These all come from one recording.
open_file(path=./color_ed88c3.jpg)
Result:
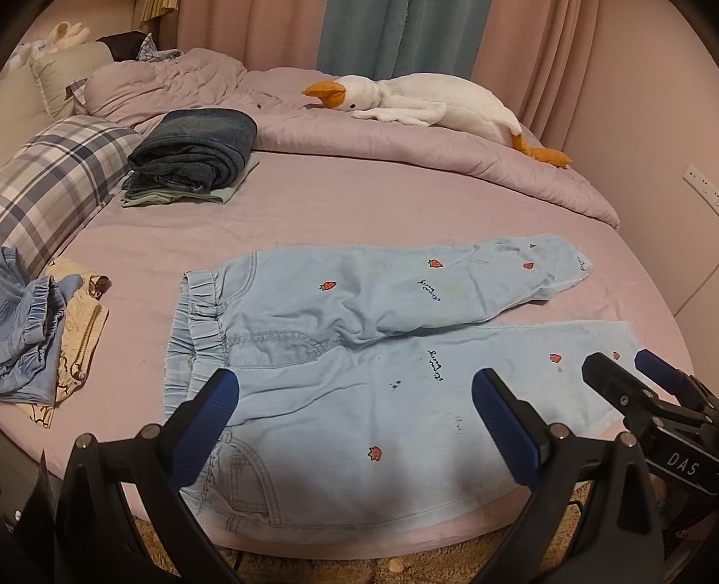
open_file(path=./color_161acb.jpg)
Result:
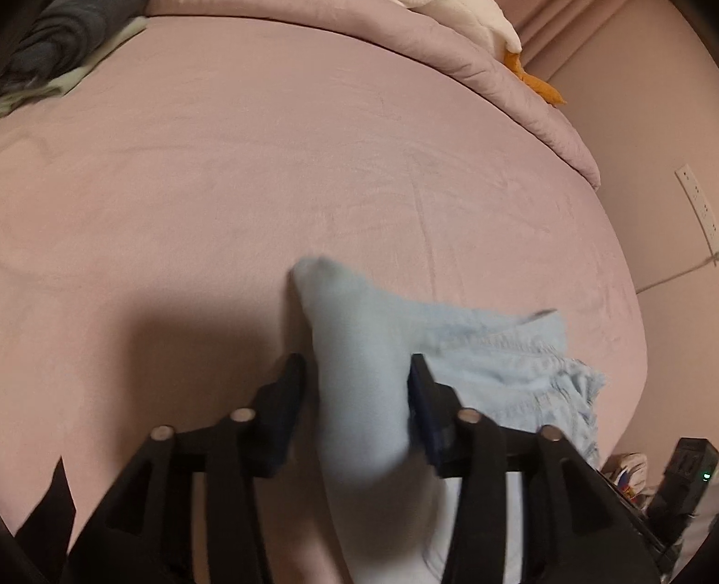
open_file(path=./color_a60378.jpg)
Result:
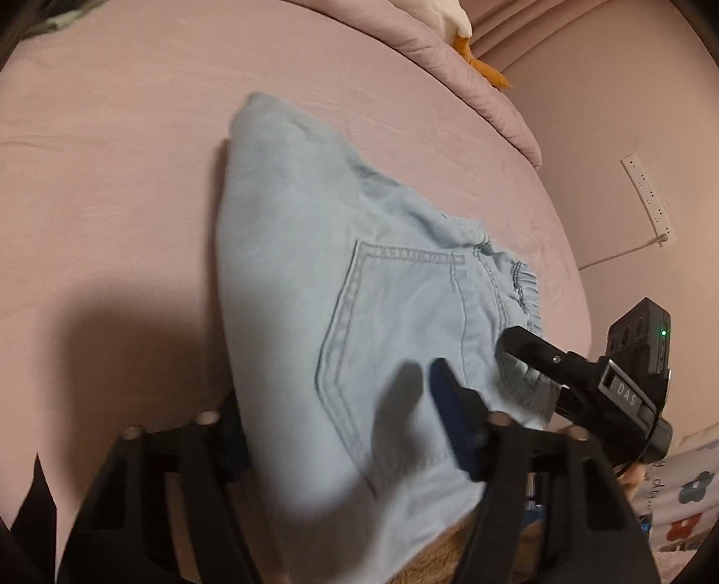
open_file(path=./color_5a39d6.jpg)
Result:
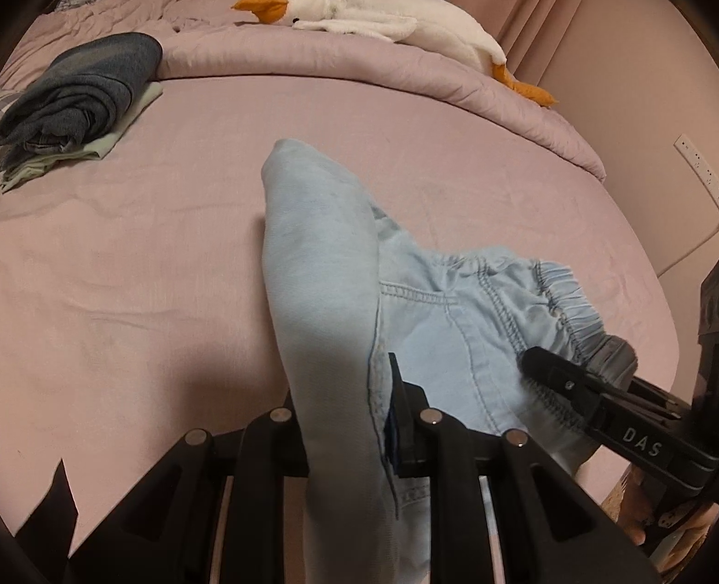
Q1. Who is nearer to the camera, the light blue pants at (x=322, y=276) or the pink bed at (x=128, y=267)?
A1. the light blue pants

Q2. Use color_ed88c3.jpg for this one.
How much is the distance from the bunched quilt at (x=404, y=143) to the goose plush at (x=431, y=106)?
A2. 23.7 cm

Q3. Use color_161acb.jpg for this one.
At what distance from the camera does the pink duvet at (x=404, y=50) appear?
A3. 33.7 cm

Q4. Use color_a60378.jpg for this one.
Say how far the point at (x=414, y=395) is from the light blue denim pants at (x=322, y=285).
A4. 6.7 cm

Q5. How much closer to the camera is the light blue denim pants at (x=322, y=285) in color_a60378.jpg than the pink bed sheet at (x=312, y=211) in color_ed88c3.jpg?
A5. 33.8 cm

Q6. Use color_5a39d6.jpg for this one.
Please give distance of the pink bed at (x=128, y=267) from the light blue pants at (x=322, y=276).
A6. 16.2 cm

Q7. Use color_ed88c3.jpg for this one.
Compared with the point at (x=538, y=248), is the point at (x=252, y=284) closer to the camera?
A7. yes

